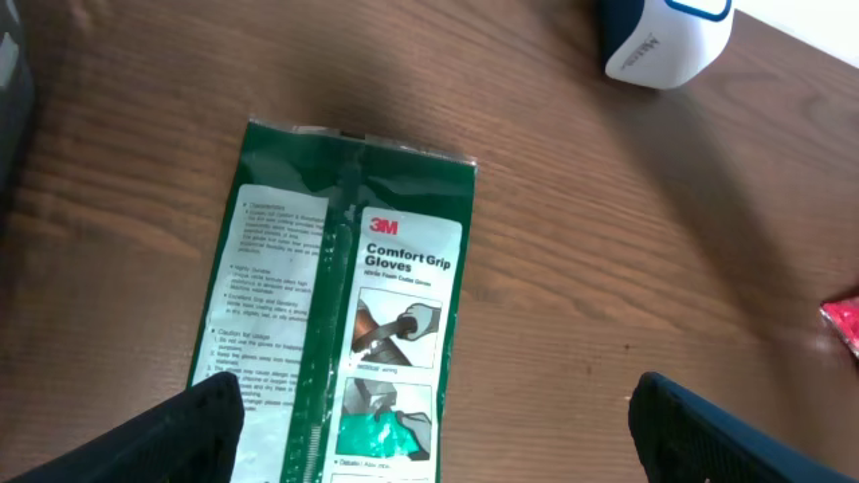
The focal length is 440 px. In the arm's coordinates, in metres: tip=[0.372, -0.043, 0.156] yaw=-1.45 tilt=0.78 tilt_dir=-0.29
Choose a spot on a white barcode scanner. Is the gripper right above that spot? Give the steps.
White barcode scanner: at (666, 35)
Where the gripper would land: (328, 370)
Offset right in the image ~ 0.229 m
Offset up in the image ~ 0.242 m
Image right, in the arm's axes = (cos(yaw), sin(yaw)) = (cos(-1.45), sin(-1.45)) = (0.121, -0.993)
Image up, in the arm's axes = (-sin(yaw), cos(yaw)) = (0.993, 0.121)
Move = offset right * image right + offset up * image up = 0.229 * (0.121, -0.993) + 0.242 * (0.993, 0.121) = (0.268, -0.198) m
New position = tip + move = (0.372, -0.043) + (0.268, -0.198) = (0.640, -0.241) m
Distance to move = sqrt(0.268**2 + (-0.198)**2) = 0.333 m
Lined up (within 0.02 m)? 0.333 >= 0.02, so no
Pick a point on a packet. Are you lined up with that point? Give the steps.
Packet: at (329, 322)
Where the gripper would land: (328, 370)
Offset right in the image ~ -0.001 m
Offset up in the image ~ 0.024 m
Image right, in the arm's axes = (cos(yaw), sin(yaw)) = (cos(-1.45), sin(-1.45)) = (0.121, -0.993)
Image up, in the arm's axes = (-sin(yaw), cos(yaw)) = (0.993, 0.121)
Move = offset right * image right + offset up * image up = -0.001 * (0.121, -0.993) + 0.024 * (0.993, 0.121) = (0.024, 0.004) m
New position = tip + move = (0.372, -0.043) + (0.024, 0.004) = (0.396, -0.039) m
Distance to move = sqrt(0.024**2 + 0.004**2) = 0.024 m
Lined up (within 0.02 m)? 0.024 >= 0.02, so no
